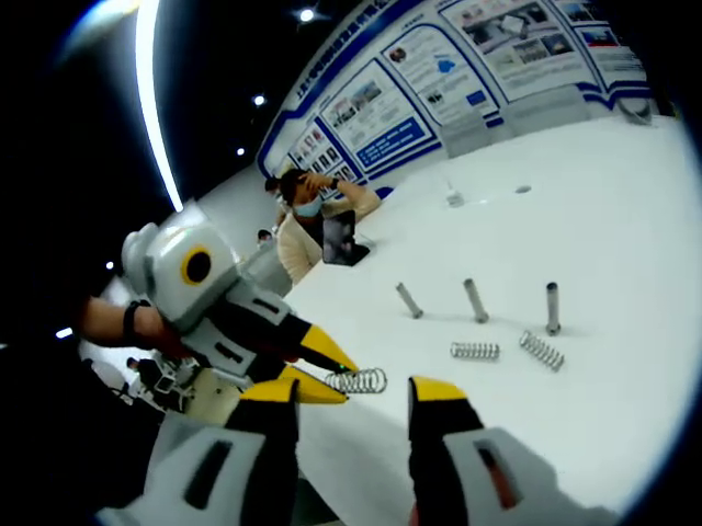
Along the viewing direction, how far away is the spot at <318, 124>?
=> about 8.5 ft
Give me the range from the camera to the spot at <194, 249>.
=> about 0.4 ft
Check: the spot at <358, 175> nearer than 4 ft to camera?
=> no
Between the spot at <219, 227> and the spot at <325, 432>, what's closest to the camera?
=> the spot at <325, 432>
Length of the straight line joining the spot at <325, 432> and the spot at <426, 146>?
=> about 8.1 ft
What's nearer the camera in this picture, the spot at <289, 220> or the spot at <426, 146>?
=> the spot at <289, 220>
